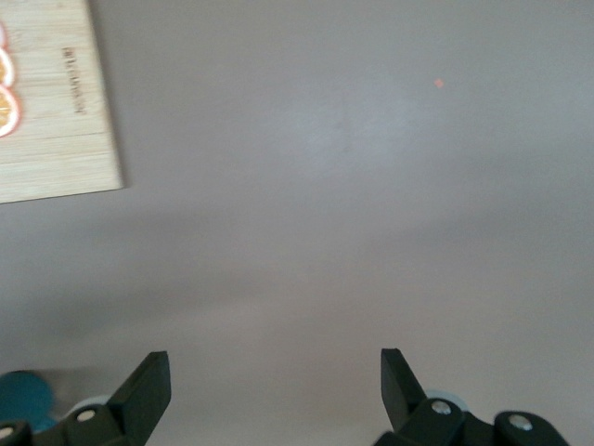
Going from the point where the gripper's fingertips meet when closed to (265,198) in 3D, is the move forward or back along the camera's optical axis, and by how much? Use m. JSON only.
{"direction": "forward", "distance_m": 0.290}

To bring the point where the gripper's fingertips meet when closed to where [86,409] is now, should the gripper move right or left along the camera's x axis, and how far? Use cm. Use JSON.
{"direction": "left", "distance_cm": 5.2}

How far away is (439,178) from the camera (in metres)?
0.491

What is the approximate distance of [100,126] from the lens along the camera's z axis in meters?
0.397

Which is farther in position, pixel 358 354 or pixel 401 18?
pixel 358 354

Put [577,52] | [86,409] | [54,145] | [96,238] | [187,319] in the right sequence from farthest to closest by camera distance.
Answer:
[577,52] > [187,319] > [96,238] > [54,145] > [86,409]

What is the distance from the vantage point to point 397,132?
47.1 centimetres

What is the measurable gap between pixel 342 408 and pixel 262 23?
52.3 centimetres

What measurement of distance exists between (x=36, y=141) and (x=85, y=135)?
5.1 centimetres

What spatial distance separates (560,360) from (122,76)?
74.9 cm

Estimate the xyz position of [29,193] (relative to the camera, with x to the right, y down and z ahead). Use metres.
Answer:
(-0.300, -0.034, 0.395)

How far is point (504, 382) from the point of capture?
55.9 cm

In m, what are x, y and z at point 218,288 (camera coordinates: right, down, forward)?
(-0.103, 0.082, 0.460)

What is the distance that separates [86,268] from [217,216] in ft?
0.548

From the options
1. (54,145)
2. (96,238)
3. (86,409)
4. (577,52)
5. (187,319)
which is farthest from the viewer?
(577,52)

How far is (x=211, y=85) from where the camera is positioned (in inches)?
16.68

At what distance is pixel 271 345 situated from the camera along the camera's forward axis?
48.3 cm

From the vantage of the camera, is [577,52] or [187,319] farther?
[577,52]

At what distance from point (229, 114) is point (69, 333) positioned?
33.1cm

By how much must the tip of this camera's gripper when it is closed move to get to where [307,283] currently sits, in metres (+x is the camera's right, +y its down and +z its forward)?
(0.022, 0.019, 0.316)

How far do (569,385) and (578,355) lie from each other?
0.170 feet

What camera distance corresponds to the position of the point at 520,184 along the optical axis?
0.514 metres

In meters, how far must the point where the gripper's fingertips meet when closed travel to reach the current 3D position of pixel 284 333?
0.332

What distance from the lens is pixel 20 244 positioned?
1.354 feet

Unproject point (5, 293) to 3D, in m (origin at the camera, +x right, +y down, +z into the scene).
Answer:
(-0.345, 0.080, 0.417)

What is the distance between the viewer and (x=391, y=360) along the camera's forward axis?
13.6 centimetres

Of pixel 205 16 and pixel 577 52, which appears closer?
pixel 205 16
